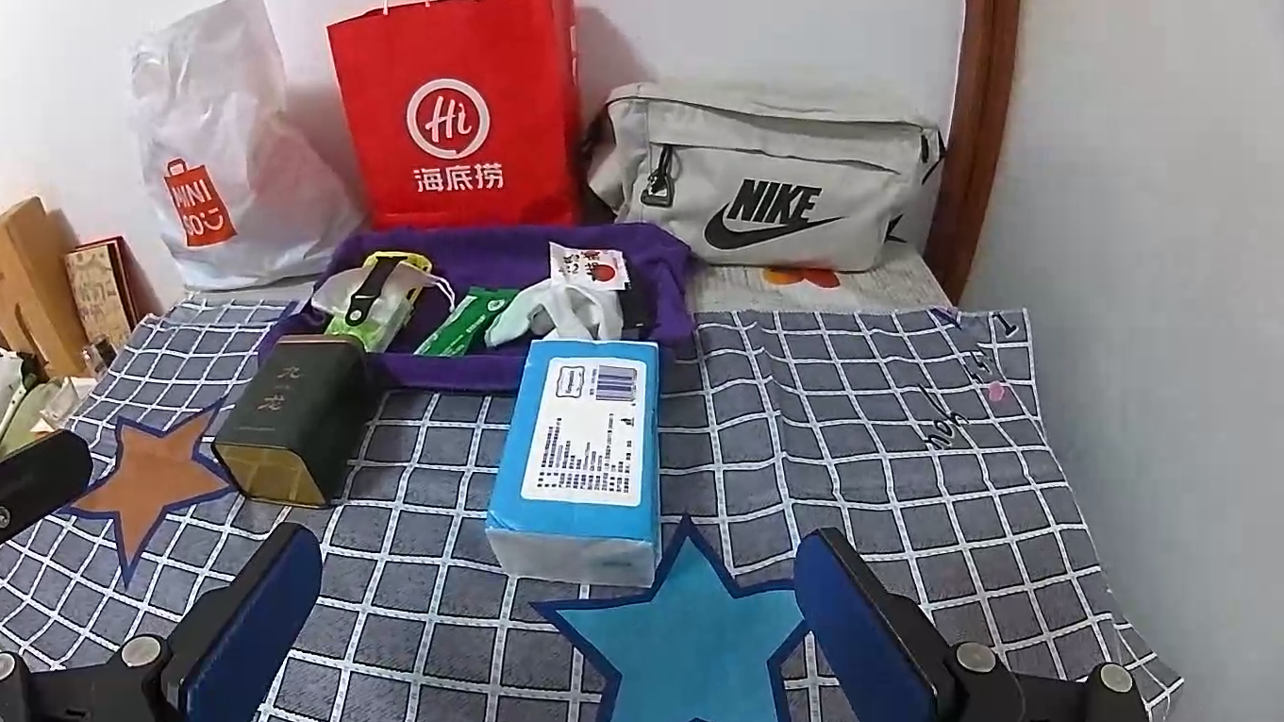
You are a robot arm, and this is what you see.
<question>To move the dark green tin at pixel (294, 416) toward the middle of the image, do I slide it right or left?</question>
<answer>right</answer>
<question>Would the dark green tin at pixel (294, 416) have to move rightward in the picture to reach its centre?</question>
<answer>yes</answer>
